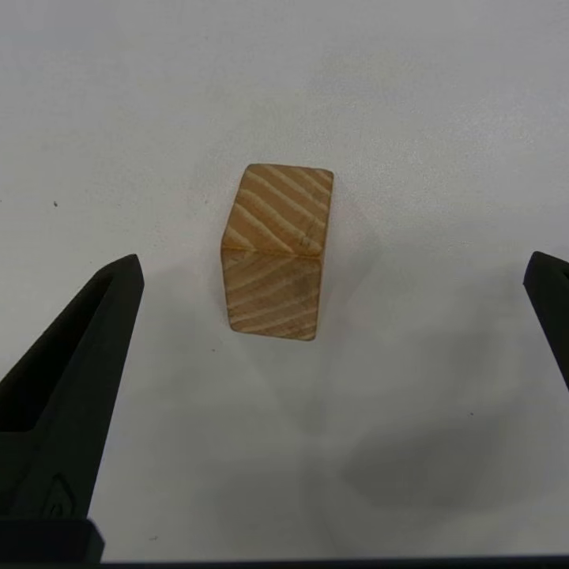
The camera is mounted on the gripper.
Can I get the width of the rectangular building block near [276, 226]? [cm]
approximately 2.5 centimeters
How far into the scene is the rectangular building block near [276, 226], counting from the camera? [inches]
approximately 5.0 inches
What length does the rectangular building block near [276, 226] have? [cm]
approximately 4.7 centimeters
